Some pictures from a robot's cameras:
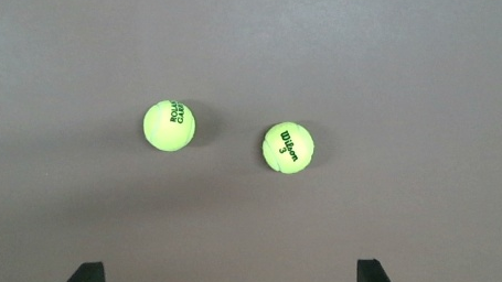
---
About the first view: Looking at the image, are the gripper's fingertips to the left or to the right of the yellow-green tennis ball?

right

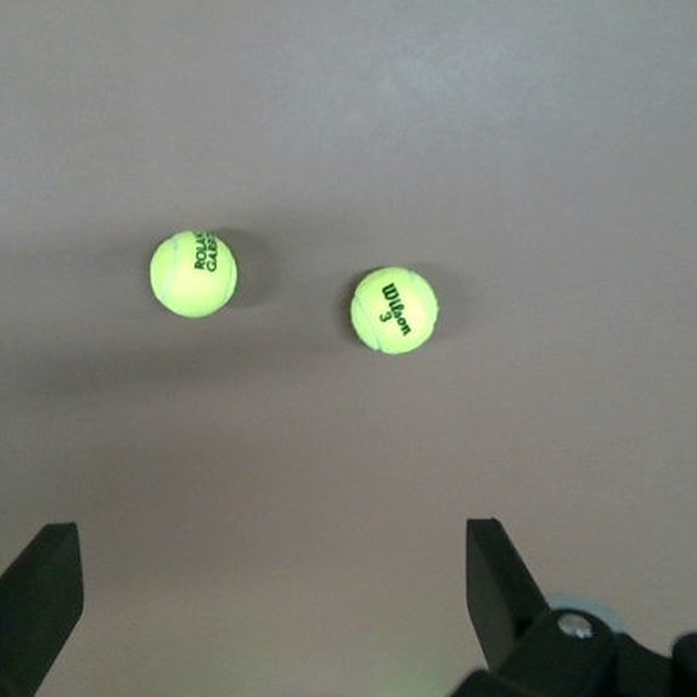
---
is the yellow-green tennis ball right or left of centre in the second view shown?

left

